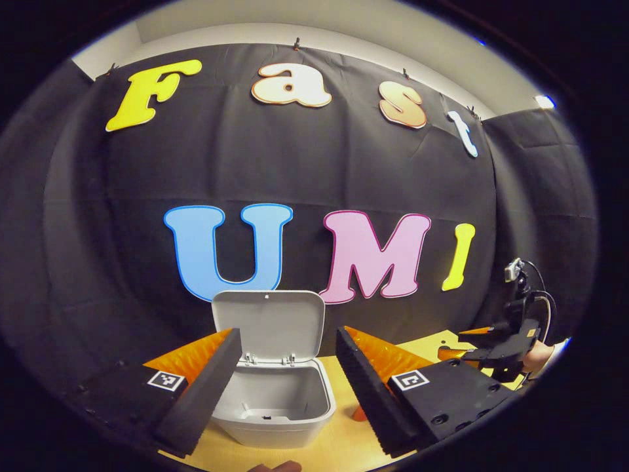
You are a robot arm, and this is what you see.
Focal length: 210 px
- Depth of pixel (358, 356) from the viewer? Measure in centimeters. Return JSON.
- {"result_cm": 9.6}
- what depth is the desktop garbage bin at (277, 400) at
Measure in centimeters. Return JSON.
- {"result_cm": 36.7}
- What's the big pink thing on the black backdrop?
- It's a large cut-out letter M.
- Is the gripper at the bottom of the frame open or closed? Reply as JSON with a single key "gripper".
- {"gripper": "open"}
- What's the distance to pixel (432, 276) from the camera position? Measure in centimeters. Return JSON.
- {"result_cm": 65.2}
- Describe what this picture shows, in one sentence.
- A fisheye wrist view of a two-fingered gripper in front of an open grey bin on a light wooden table, with colourful letters spelling "Fast UMI" on a black cloth behind and another gripper device at the right.
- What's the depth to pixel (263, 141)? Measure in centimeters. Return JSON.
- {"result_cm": 49.7}
